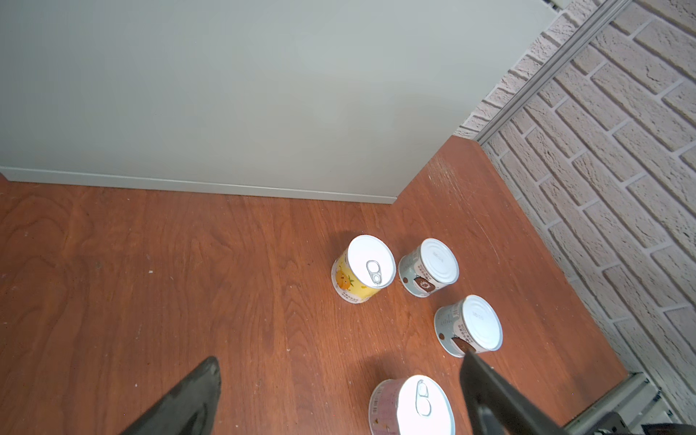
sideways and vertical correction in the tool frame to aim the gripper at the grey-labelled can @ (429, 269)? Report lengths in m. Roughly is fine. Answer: Shift 0.14 metres right and 0.13 metres down.
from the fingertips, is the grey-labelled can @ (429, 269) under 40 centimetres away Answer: yes
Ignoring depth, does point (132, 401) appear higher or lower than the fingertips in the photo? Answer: In the photo, point (132, 401) appears lower than the fingertips.
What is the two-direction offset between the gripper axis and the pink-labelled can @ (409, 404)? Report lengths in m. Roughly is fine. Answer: You'd move 0.08 metres right and 0.19 metres down.
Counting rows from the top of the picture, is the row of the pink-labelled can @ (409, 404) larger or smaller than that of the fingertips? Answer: The row number is larger for the pink-labelled can @ (409, 404).
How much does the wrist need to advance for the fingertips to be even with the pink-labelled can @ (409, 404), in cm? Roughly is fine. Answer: Approximately 9 centimetres.
